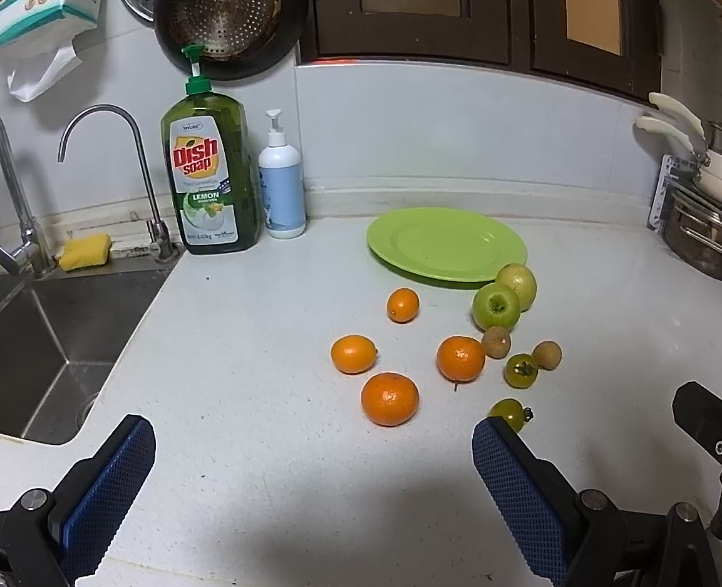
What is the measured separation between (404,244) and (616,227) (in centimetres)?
48.2

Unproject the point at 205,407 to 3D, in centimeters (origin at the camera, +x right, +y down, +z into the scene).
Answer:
(-12.8, 9.5, 29.1)

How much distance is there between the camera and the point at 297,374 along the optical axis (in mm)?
329

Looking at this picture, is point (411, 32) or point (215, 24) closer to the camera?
point (215, 24)

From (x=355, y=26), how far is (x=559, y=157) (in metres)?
0.418

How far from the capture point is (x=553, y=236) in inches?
23.16

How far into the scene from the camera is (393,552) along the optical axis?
19.7 cm

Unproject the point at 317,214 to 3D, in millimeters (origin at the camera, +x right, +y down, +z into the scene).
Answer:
(-70, -131, 626)

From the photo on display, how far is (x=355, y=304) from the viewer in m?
0.419

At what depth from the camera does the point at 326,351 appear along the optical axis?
1.168 ft

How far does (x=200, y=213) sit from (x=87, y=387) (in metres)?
0.409

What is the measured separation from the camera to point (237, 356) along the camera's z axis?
0.346m

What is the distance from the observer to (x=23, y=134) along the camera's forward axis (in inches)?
18.65

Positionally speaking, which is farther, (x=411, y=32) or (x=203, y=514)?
(x=411, y=32)

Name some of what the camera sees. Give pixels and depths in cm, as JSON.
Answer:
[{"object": "white pump bottle", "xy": [281, 185], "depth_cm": 51.0}, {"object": "dish soap bottle", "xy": [211, 176], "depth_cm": 45.8}, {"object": "green plate", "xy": [445, 245], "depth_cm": 53.4}, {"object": "green apple", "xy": [495, 304], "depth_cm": 35.9}]

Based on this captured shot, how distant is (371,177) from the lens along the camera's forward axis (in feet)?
2.008

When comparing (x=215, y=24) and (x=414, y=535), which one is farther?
(x=215, y=24)

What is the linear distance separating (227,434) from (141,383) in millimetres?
111
